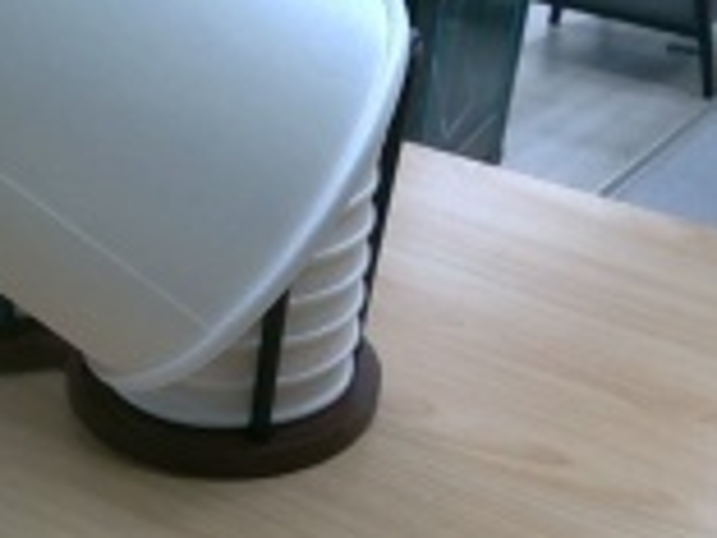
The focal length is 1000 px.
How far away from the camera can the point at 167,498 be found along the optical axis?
0.955 ft

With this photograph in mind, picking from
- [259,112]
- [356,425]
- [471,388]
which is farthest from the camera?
[471,388]

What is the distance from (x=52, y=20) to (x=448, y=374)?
0.847 ft

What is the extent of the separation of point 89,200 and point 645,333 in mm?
318

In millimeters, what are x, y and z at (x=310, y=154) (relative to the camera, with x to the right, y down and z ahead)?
(-7, -17, 152)

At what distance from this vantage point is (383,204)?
1.075ft

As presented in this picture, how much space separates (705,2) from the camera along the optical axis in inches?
127.75

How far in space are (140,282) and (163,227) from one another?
1.1 centimetres

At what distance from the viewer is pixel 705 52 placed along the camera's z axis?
330.8 centimetres

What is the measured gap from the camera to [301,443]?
30.7 cm

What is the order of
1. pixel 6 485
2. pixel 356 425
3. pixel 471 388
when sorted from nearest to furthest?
pixel 6 485
pixel 356 425
pixel 471 388

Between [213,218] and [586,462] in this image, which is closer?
[213,218]

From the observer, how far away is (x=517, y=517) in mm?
301

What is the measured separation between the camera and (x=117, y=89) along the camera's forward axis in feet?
0.464

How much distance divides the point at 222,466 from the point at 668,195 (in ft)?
7.559

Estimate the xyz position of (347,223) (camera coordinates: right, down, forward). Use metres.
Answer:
(-0.003, -0.013, 0.298)

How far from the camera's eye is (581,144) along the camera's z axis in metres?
2.745

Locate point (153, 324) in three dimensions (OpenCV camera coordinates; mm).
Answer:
(-33, 9, 159)

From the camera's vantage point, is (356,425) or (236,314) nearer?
(236,314)

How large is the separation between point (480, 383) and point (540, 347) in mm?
43

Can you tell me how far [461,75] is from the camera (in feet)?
6.465

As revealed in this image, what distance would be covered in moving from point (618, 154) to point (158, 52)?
8.740 feet
